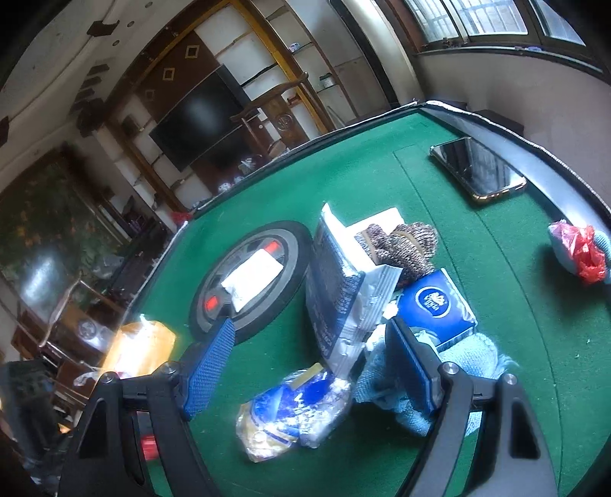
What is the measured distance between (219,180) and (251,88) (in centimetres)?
113.5

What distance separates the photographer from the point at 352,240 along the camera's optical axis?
0.139m

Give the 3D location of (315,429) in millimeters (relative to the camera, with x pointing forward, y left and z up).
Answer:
(115, -5, -103)

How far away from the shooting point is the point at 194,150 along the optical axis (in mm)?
2188

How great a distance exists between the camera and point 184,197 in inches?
106.61

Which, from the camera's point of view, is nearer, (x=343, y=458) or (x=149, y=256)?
(x=343, y=458)

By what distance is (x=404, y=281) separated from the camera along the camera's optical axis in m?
0.148

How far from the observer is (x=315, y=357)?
0.589 feet

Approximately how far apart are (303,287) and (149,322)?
0.854 feet

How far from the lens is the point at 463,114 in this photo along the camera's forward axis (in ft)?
1.032

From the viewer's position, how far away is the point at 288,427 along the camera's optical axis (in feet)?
0.386

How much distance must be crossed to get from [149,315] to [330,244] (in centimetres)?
46.6

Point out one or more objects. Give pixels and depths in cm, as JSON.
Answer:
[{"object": "blue-and-white packet", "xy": [294, 417], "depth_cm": 12.2}]

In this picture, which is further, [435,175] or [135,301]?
[135,301]

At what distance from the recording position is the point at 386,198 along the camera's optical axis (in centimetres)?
27.6

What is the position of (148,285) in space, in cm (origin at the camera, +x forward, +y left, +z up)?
(54.4, 44.1, -7.3)

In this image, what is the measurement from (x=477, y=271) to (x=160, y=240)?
2212mm

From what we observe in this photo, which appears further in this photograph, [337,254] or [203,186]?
[203,186]
